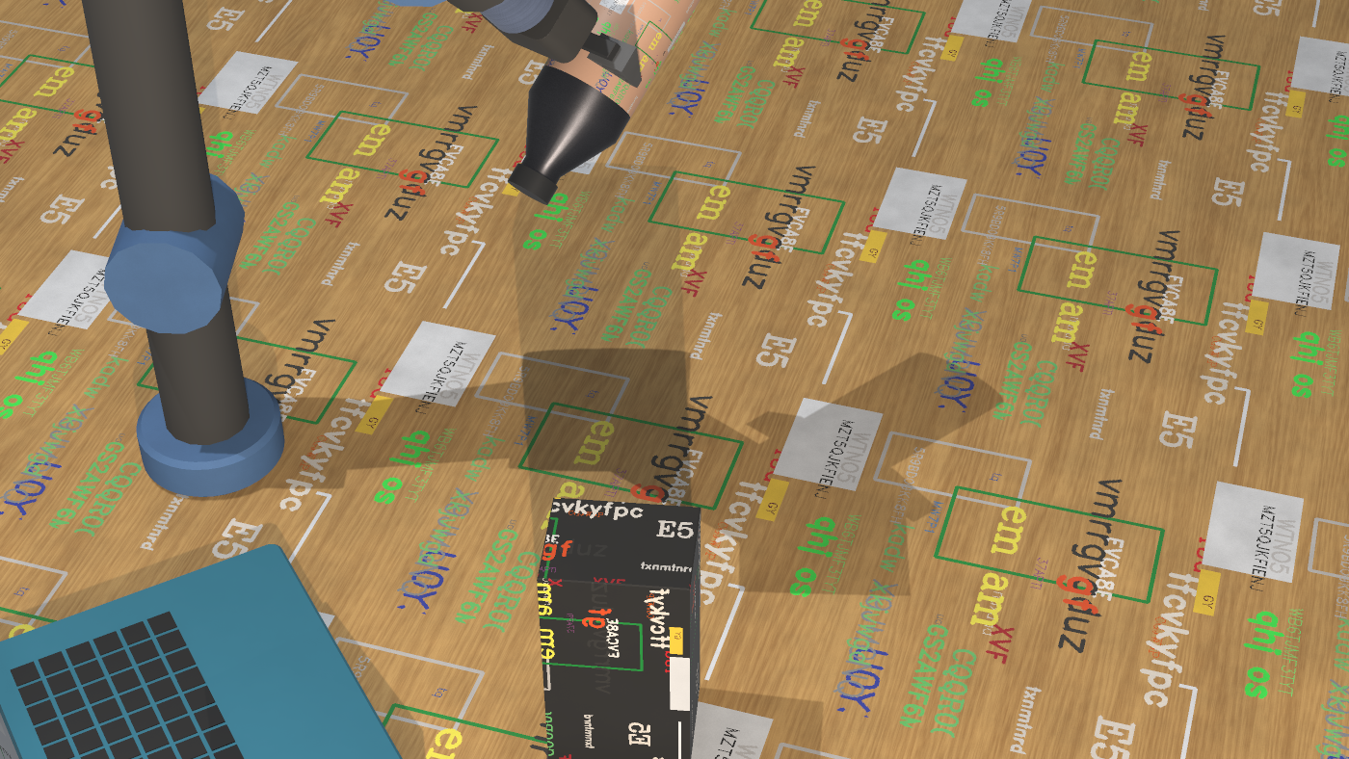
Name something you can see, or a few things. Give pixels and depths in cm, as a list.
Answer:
- bottle [593, 94]: 140.3 cm

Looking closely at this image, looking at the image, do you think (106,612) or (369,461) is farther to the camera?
(369,461)

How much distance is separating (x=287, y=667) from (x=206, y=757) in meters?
0.088

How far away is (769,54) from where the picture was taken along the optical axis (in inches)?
81.67

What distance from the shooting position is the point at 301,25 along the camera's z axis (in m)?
2.115

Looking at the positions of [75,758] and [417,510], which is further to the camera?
[417,510]

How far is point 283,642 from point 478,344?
0.343 meters

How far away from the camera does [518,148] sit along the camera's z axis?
1.963 metres

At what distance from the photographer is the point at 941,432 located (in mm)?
1684

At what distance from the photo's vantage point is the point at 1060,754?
1.452m

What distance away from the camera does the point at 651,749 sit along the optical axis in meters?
1.434

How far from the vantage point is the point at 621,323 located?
178.3 centimetres

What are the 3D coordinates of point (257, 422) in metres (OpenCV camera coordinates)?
(-0.306, 0.032, 1.644)

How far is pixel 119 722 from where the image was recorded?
1458 mm

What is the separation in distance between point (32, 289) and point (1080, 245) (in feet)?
2.825

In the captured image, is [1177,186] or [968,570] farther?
[1177,186]

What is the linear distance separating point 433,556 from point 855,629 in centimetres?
30.4

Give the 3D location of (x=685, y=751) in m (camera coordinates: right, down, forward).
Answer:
(0.007, 0.238, 1.432)
